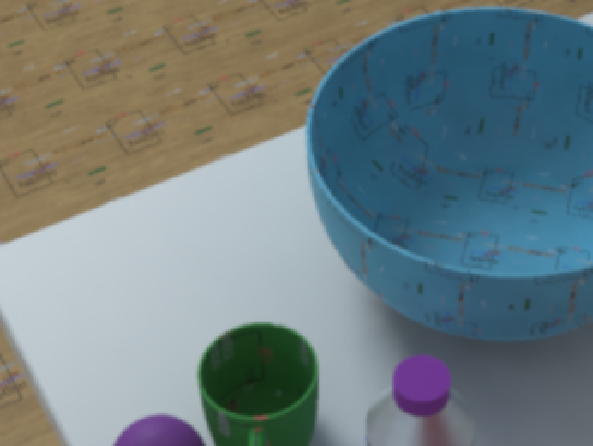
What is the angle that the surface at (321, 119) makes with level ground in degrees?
Approx. 86°.
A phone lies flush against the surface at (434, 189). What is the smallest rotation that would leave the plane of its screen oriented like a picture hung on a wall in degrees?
Approx. 90°.
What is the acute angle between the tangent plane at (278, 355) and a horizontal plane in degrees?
Approx. 87°.
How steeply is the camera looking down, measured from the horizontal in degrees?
Approx. 46°.
